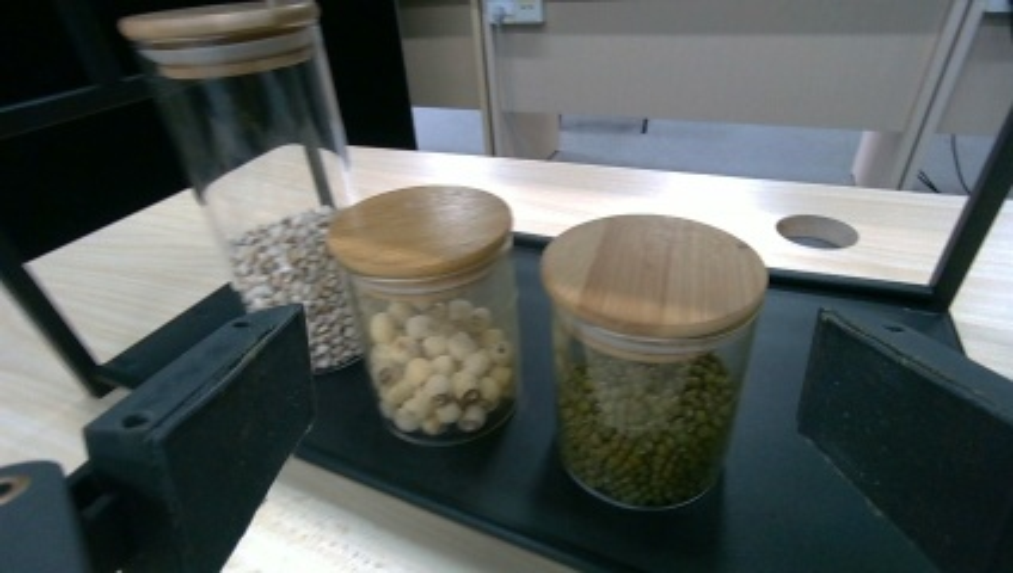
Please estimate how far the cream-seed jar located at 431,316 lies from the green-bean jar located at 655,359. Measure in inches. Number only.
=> 3.3
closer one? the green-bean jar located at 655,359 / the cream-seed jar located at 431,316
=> green-bean jar
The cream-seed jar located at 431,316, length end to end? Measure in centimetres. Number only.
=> 11.2
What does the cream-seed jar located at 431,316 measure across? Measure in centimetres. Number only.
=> 6.5
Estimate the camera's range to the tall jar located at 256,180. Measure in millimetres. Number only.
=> 222
